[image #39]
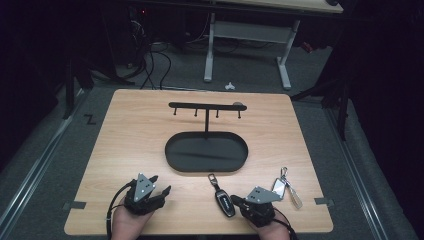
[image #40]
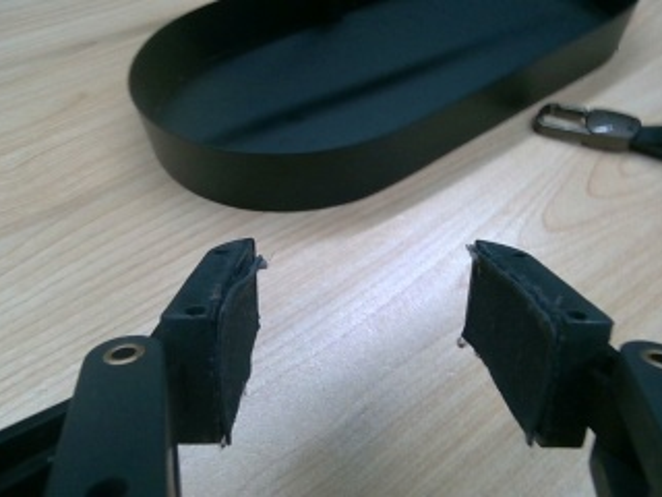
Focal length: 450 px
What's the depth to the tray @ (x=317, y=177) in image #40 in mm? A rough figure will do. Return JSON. {"answer_mm": 174}
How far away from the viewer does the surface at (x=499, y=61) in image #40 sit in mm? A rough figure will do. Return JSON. {"answer_mm": 254}
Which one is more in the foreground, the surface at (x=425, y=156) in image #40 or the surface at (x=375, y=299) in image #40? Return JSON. {"answer": "surface at (x=375, y=299) in image #40"}
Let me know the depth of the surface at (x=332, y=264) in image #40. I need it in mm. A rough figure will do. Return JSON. {"answer_mm": 171}
